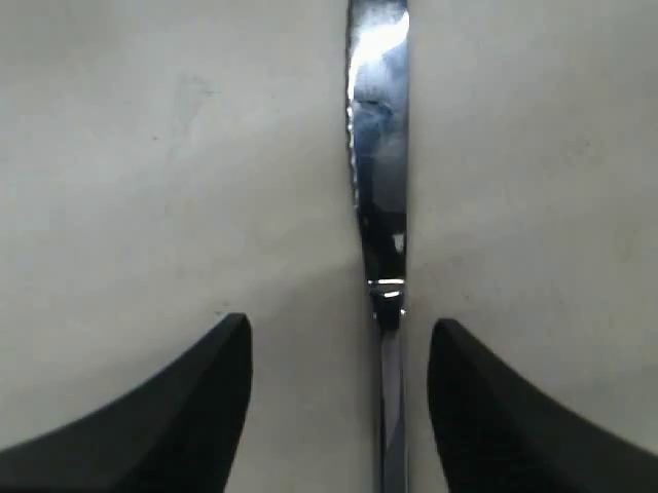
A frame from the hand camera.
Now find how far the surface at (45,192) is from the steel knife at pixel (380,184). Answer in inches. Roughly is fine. about 4 inches
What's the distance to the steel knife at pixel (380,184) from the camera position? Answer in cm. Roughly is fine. about 14 centimeters
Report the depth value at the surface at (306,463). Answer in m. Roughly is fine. about 0.16 meters
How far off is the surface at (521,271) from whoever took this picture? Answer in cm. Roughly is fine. about 15 centimeters
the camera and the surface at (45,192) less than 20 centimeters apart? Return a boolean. true
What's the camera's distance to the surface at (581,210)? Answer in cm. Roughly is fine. about 15 centimeters
